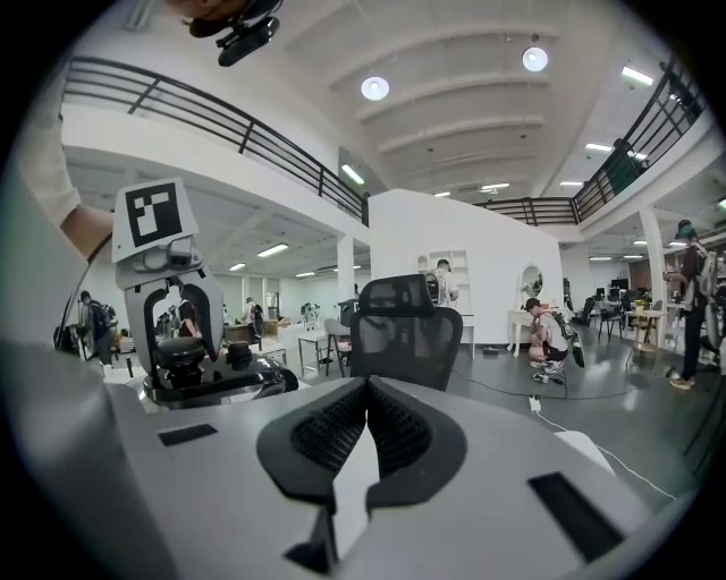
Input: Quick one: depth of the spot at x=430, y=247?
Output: 3.80m
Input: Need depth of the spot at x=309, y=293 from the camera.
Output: 7.63m
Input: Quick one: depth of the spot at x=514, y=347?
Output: 2.99m
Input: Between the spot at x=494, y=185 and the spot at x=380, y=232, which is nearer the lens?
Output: The spot at x=380, y=232
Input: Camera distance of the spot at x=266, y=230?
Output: 3.64m
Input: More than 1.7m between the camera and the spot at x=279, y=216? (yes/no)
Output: Yes
